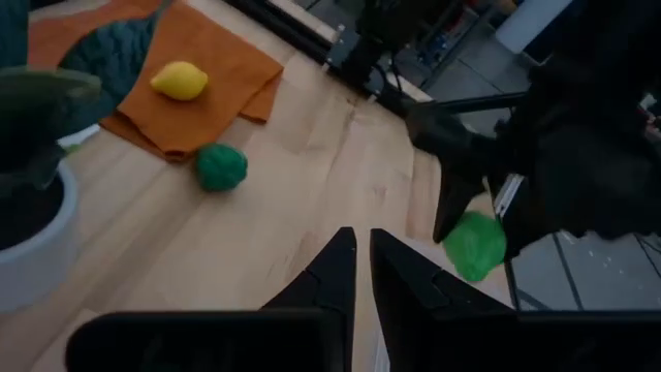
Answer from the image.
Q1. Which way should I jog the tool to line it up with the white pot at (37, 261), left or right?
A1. Left.

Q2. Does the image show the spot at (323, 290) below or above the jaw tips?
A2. Below.

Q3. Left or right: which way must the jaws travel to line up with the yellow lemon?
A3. Left.

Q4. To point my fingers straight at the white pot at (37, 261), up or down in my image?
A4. Down.

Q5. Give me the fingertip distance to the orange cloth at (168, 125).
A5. 0.329 metres.

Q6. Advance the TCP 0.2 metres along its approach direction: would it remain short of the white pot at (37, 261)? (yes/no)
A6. No.

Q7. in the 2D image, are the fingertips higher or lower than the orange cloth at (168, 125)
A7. Lower.

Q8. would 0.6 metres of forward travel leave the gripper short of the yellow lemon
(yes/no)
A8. No.

